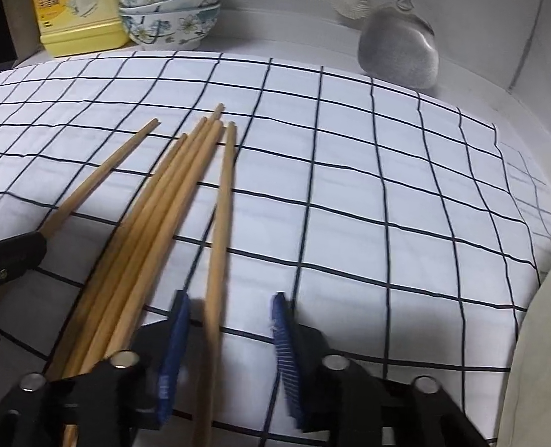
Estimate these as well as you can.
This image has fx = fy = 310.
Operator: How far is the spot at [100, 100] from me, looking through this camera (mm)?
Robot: Close to 218 millimeters.
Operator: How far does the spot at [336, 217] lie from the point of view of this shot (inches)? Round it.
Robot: The spot at [336, 217] sits about 7 inches away.
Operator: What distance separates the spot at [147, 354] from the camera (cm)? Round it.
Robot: Maybe 8 centimeters.
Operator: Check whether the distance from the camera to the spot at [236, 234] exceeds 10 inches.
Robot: No.
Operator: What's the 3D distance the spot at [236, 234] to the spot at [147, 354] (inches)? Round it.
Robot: Roughly 3 inches in a straight line.
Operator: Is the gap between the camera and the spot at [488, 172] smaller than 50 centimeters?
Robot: Yes.
